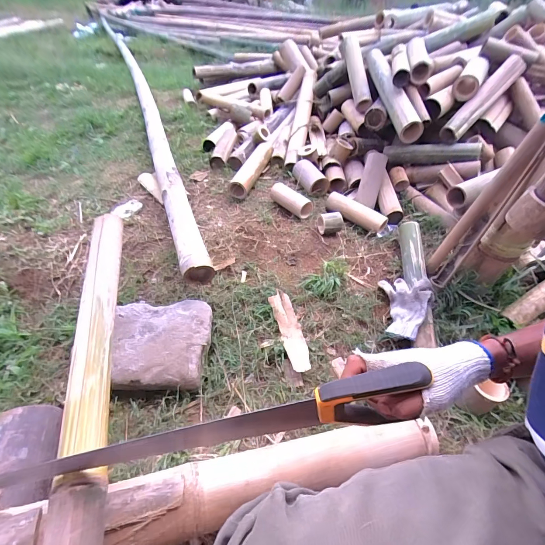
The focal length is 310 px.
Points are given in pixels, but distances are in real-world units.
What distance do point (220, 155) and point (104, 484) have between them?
42.23 inches

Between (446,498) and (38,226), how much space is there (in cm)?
109.9

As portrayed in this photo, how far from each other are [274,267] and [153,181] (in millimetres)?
546

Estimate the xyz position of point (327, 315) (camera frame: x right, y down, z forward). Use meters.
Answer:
(0.141, 0.111, 0.797)

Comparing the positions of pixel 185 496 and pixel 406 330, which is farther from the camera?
pixel 406 330

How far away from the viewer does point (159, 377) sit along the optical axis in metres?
0.628

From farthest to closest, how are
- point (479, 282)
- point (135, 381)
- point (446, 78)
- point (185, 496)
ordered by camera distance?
point (446, 78), point (479, 282), point (135, 381), point (185, 496)

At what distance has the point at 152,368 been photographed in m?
0.635

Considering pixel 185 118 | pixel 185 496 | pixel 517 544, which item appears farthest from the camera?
pixel 185 118

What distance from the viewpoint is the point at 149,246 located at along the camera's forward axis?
2.858 feet

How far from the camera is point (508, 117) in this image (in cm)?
105.8

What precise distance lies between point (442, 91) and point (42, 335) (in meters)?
1.334

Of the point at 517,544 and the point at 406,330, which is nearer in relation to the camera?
the point at 517,544

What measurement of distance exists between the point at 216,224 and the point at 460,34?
1.270 metres

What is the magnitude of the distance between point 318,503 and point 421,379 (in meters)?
0.192

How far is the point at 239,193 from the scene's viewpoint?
3.391 feet

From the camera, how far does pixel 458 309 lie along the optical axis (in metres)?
0.803

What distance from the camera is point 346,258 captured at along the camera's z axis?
893 mm

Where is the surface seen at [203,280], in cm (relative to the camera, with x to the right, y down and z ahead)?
(-15.4, 1.8, 70.2)

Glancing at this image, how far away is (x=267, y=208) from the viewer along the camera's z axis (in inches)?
40.34

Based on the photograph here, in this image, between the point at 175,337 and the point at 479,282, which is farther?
the point at 479,282

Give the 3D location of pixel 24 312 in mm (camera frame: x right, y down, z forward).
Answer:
(-606, 99, 766)

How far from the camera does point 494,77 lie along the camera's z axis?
101.1 cm
